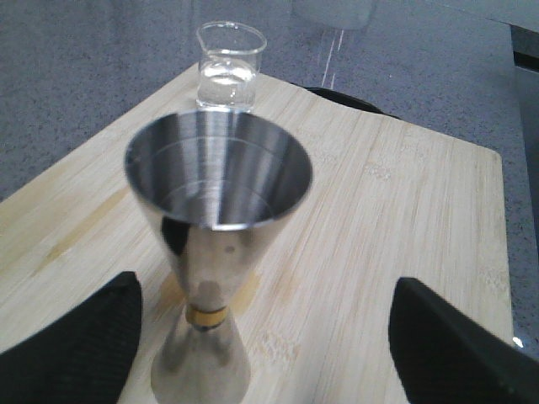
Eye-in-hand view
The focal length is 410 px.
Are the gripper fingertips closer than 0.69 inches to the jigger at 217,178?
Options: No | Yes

No

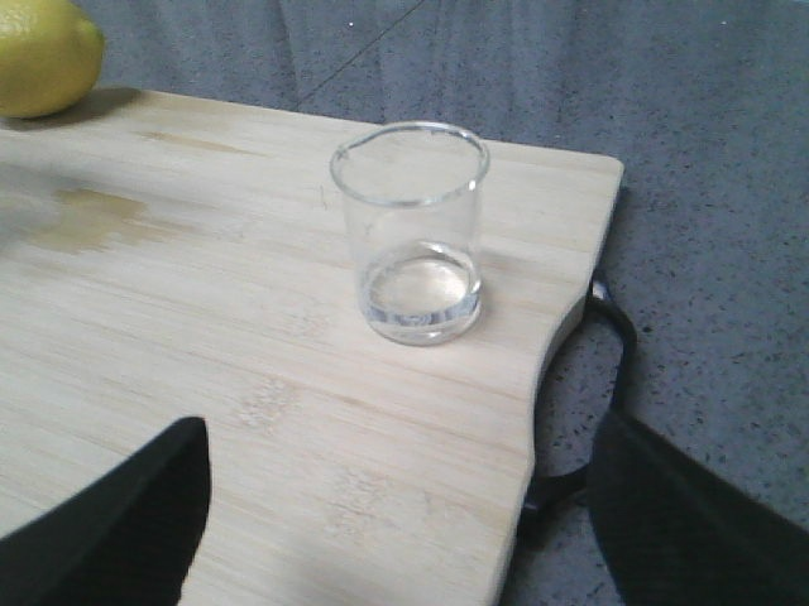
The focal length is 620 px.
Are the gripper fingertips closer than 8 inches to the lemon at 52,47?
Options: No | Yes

No

